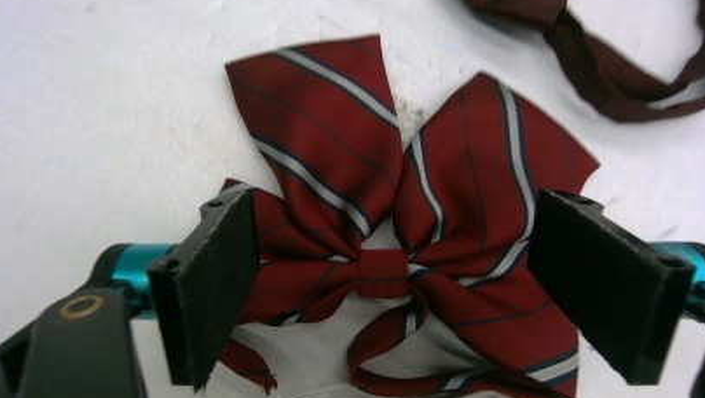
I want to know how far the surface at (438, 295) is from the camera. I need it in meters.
0.118
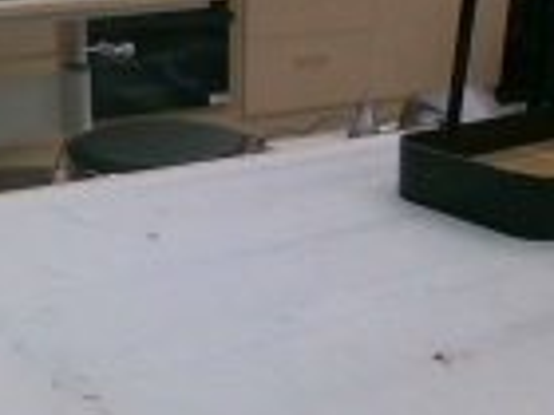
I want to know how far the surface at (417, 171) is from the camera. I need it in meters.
0.487
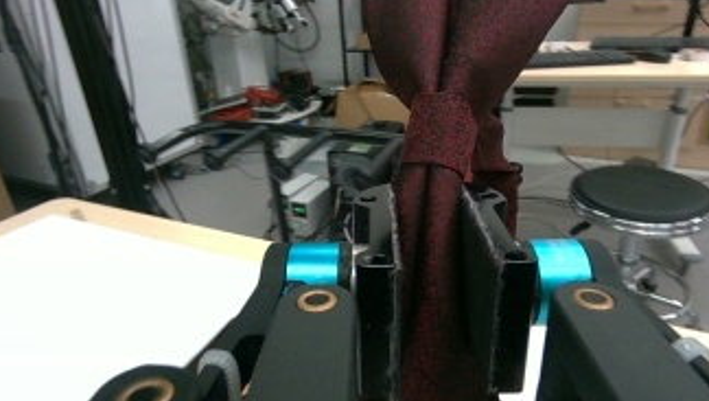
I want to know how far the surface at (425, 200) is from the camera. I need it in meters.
0.102
